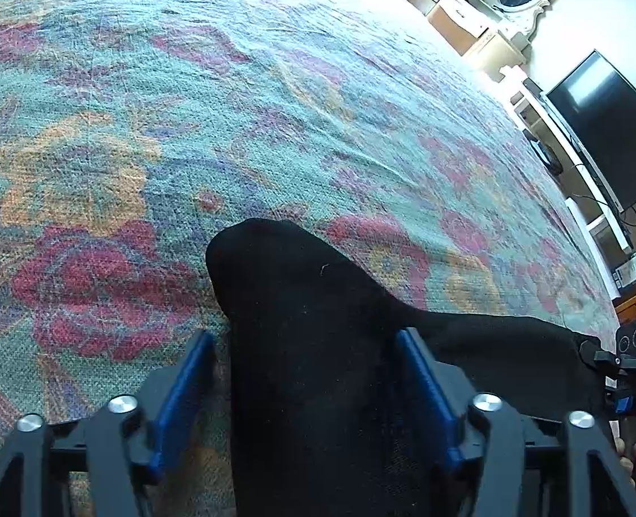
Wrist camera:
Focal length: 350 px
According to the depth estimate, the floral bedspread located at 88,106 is 5.5 inches from the camera.
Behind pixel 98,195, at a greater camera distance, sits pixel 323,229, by 2.5 inches.
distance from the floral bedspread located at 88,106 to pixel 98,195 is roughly 2.4 inches
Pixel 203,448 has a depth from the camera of 4.0 inches.
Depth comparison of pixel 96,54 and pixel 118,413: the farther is pixel 96,54.
